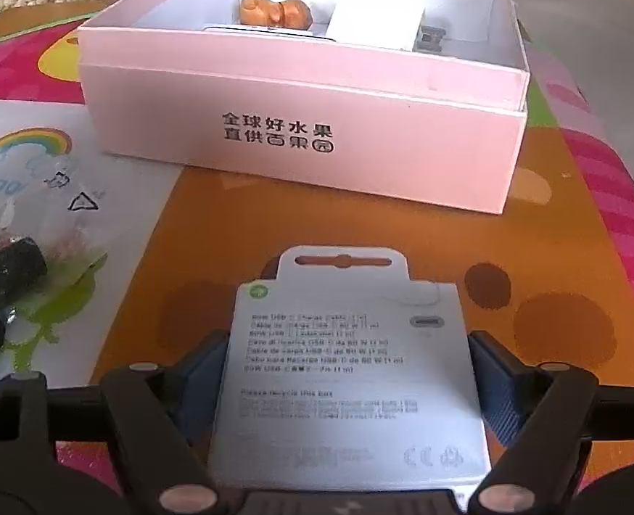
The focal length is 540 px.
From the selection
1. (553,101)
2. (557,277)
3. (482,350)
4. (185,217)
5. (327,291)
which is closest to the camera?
(482,350)

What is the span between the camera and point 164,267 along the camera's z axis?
0.209 m

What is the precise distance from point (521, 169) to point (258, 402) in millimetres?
189

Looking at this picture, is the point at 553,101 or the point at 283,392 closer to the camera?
the point at 283,392

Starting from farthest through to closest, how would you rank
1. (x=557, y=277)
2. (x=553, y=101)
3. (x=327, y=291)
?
(x=553, y=101) → (x=557, y=277) → (x=327, y=291)

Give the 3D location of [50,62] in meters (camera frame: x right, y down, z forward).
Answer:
(-0.199, -0.140, 0.346)

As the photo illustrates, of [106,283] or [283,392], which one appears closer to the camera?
[283,392]

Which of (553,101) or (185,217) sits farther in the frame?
(553,101)

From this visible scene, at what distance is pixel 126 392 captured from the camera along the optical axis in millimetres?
87

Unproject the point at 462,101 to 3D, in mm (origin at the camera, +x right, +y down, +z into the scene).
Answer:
(58, -62, 204)

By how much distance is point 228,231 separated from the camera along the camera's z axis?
0.736 feet

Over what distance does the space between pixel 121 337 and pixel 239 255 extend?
0.058 meters

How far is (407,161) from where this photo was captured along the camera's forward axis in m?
0.224

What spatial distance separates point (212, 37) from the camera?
20.4 centimetres

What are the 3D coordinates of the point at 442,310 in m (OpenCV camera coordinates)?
(0.032, 0.014, 0.138)

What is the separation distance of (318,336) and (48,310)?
119 mm

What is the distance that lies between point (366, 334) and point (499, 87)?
4.79 inches

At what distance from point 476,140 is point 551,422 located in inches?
6.26

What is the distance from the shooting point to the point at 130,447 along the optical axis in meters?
0.069

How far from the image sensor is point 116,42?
0.713ft

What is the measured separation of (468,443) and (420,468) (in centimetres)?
1.2

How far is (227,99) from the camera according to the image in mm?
224

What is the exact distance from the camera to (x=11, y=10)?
0.484m
